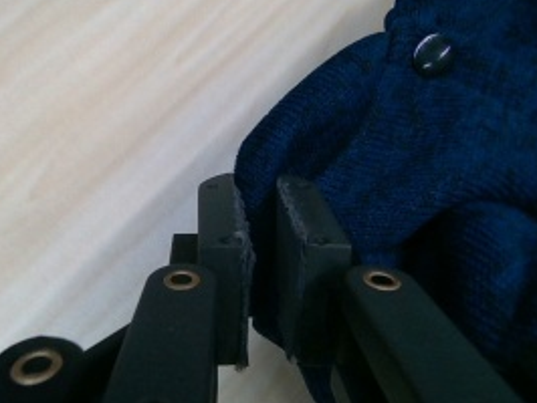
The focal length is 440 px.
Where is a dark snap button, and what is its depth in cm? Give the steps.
Position in the image: (435, 51)
Opposite edges: (414, 55), (453, 55)
Size in pixels = 453 − 414 = 39 px
Actual size ≈ 1.1 cm
Depth = focal length × actual size / size in pixels = 440 × 1.1 / 39 = 12.4 cm
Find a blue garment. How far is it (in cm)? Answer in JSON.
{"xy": [473, 164], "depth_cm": 11.0}
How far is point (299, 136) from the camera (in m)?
0.110
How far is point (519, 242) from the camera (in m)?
0.095
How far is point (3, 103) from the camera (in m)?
0.229
